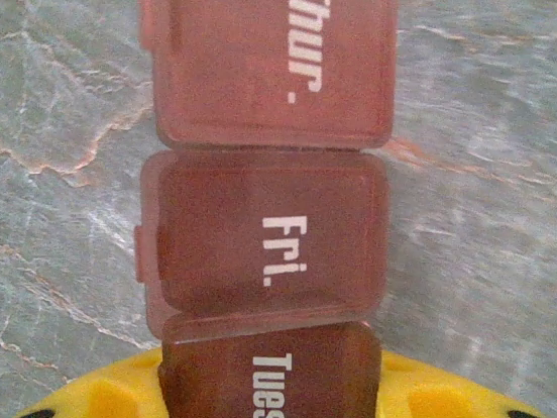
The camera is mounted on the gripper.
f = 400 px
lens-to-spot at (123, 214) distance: 4.9 in
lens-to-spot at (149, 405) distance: 2.6 in
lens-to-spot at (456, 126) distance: 4.1 in
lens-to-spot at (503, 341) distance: 4.2 in
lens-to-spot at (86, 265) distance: 5.0 in
